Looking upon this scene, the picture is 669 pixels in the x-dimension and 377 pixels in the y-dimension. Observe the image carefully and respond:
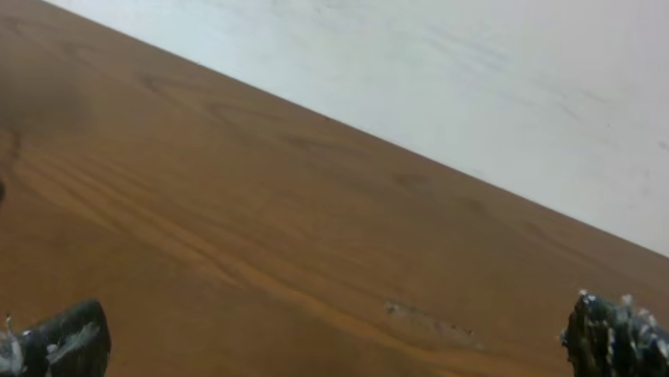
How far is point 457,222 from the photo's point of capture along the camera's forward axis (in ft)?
1.63

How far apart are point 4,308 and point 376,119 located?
45.2 cm

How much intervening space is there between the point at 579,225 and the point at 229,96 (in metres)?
0.48

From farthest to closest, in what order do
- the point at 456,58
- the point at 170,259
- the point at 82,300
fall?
the point at 456,58, the point at 170,259, the point at 82,300

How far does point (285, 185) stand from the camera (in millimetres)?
447

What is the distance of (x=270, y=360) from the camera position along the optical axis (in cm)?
28.2

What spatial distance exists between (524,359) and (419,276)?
10.1cm

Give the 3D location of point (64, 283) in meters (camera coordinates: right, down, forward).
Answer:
(-0.167, 0.058, 0.280)

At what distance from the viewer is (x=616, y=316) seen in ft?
0.27

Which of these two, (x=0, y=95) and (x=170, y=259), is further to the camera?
(x=0, y=95)

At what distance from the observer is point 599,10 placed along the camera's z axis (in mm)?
491

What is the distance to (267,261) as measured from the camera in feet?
1.16

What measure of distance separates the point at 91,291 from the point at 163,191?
0.388 feet

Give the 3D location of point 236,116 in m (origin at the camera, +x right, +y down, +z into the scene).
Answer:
(-0.114, -0.084, 0.532)

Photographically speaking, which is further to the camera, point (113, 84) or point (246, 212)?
point (113, 84)

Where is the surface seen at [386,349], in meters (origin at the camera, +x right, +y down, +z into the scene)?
(0.036, 0.111, 0.318)

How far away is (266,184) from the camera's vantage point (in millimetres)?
438

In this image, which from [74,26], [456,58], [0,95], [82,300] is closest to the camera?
[82,300]

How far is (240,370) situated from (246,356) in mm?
11

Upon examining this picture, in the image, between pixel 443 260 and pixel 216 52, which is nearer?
pixel 443 260

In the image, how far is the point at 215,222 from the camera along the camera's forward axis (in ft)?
1.22

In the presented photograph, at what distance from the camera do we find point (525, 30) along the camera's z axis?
0.52 metres

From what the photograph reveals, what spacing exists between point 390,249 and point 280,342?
15.4 centimetres
